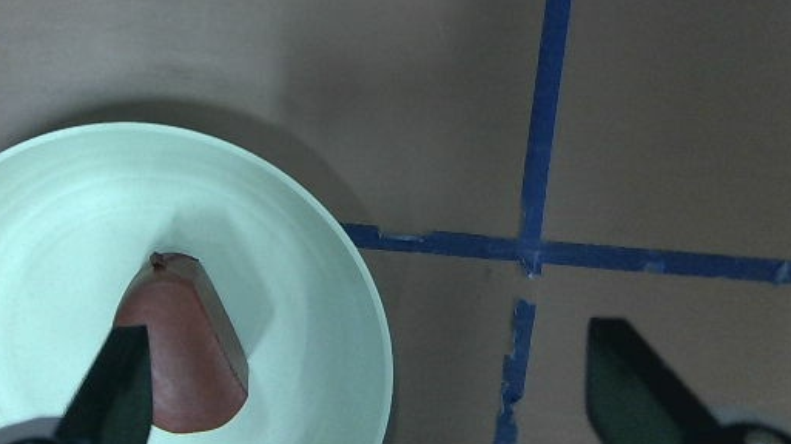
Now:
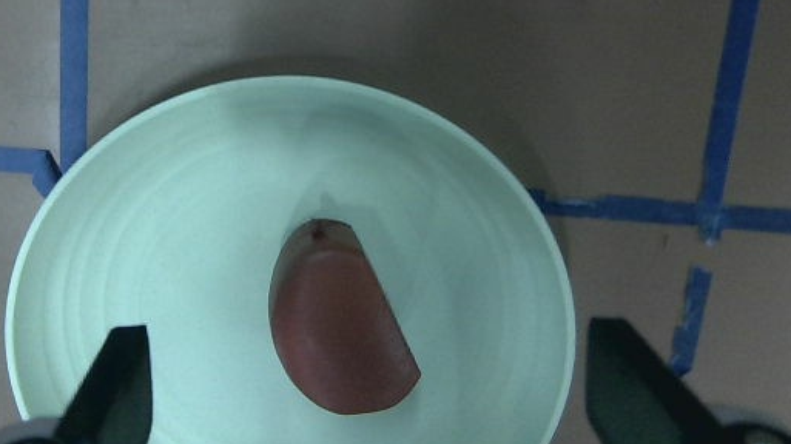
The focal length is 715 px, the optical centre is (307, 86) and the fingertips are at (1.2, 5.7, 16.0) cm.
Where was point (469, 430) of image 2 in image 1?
out of view
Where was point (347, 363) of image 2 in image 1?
[180, 385]
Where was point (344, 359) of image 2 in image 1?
[178, 382]
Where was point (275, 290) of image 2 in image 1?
[117, 317]
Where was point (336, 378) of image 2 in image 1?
[171, 399]
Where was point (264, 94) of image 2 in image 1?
[117, 138]
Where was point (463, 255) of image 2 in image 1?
[302, 287]
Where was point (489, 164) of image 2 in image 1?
[312, 205]
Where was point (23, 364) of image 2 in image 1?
out of view
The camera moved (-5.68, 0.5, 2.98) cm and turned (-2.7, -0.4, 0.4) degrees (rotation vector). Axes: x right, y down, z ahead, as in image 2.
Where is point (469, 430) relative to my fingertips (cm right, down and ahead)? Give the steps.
In image 1: out of view, so can't triangulate
Depth: about 27.4 cm
Right of the camera = (x - centre x) * depth / focal length = (469 - 307) * 27.4 / 715 = 6.2 cm
Down from the camera = (y - centre y) * depth / focal length = (430 - 86) * 27.4 / 715 = 13.2 cm
Offset = (right, down, depth) - fingertips = (6.2, 13.2, 27.4) - (1.2, 5.7, 16.0) = (5.0, 7.5, 11.4) cm
Between the fingers? no
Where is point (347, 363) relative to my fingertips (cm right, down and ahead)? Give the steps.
In image 1: (180, 385)
Lens distortion: small
Corrected for the turn = (180, 385) rotated by (2.7, 0.4, -0.4) degrees = (189, 347)
Parallax in x = 189 - 347 = -158 px
Pixels from centre = 189 - 307 = -118 px
Depth = (focal length * move right - pixels from centre * move ahead) / parallax = (715 * (-5.68) - (-118) * 2.98) / (-158) = (-4061.2 - (-351.64)) / (-158) = -3709.56 / (-158) = 23.5 cm
Right of the camera = (x - centre x) * depth / focal length = (347 - 307) * 23.5 / 715 = 1.3 cm
Down from the camera = (y - centre y) * depth / focal length = (363 - 86) * 23.5 / 715 = 9.1 cm
Offset = (right, down, depth) - fingertips = (1.3, 9.1, 23.5) - (1.2, 5.7, 16.0) = (0.1, 3.4, 7.5) cm
Between the fingers? no
